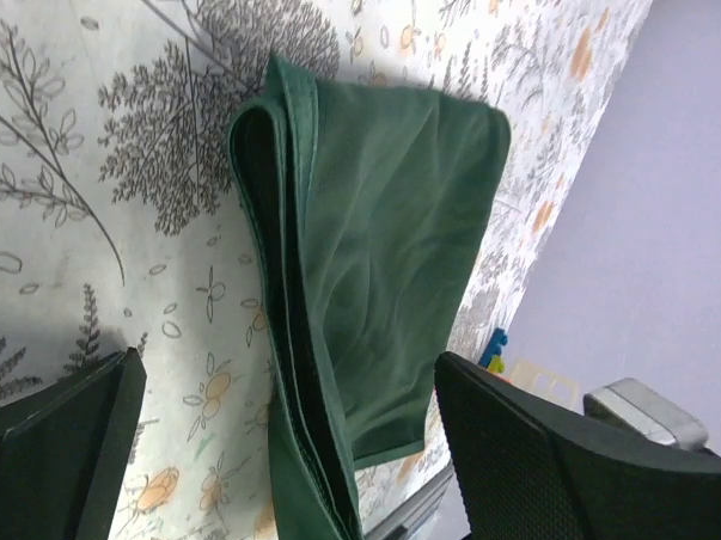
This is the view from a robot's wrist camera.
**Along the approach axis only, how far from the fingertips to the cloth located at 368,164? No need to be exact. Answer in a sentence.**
That'd be 8 centimeters.

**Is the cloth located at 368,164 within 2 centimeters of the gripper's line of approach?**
No.

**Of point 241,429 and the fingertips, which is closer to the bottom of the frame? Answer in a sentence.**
Point 241,429 is nearer the bottom of the frame than the fingertips.

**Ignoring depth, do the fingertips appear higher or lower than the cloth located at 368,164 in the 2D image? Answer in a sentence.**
In the 2D image, the fingertips appear lower than the cloth located at 368,164.

